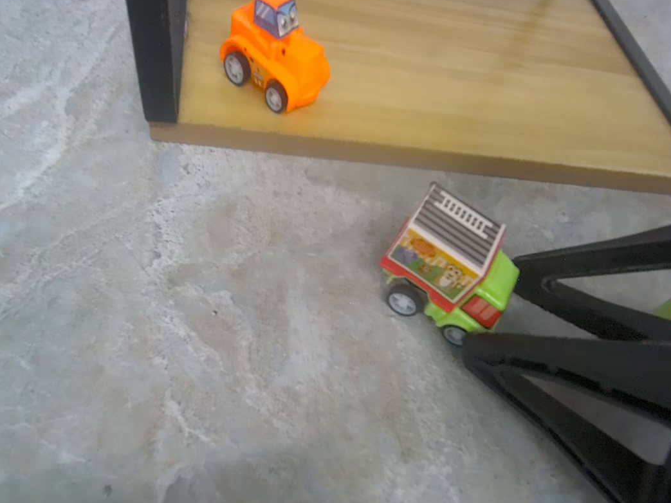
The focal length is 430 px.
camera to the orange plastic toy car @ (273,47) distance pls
~0.179m

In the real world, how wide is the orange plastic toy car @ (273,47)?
~0.038m

